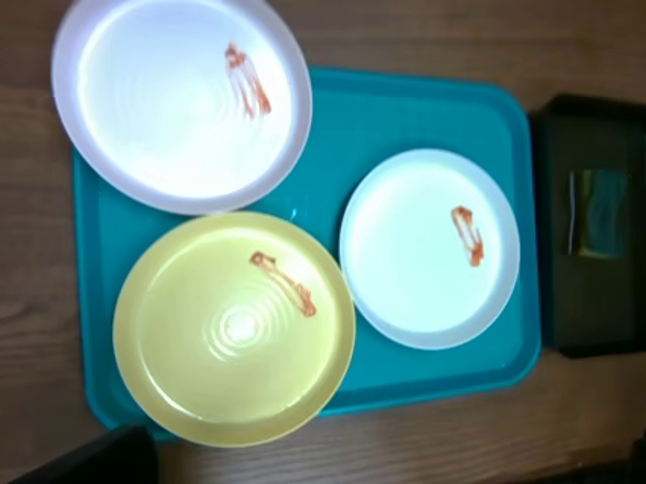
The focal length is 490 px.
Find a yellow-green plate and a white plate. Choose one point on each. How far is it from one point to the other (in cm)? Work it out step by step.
Yellow-green plate: pixel (235, 316), depth: about 40.9 cm
White plate: pixel (431, 298), depth: about 48.2 cm
Gap across the image: about 16.9 cm
Depth gap = 48.2 - 40.9 = 7.3 cm
Total distance = sqrt(gap across the image^2 + depth gap^2) = sqrt(16.9^2 + 7.3^2) = 18.4 cm
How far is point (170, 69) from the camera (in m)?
0.39
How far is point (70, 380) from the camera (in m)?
0.37
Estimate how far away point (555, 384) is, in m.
0.54
